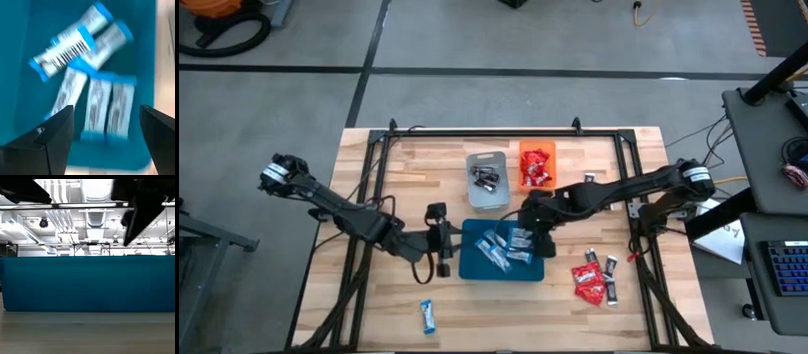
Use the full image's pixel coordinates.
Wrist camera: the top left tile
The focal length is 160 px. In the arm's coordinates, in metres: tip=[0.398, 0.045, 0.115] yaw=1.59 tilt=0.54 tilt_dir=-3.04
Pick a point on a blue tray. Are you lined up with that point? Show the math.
Blue tray: at (5, 87)
Spot straight below the gripper: (107, 113)
Error right in the picture: about -0.132 m
Error up in the picture: about 0.032 m
Picture right, in the arm's axes = (cos(yaw), sin(yaw)) = (cos(1.59), sin(1.59)) = (-0.019, 1.000)
Picture up, in the arm's axes = (-sin(yaw), cos(yaw)) = (-1.000, -0.019)
Move = error right * picture right + error up * picture up = -0.132 * (-0.019, 1.000) + 0.032 * (-1.000, -0.019) = (-0.029, -0.133) m
Target = tip + move = (0.398, 0.045) + (-0.029, -0.133) = (0.369, -0.088) m
Distance to move = sqrt((-0.029)^2 + (-0.133)^2) = 0.136 m
Lined up (within 0.02 m)? 0.136 >= 0.02, so no
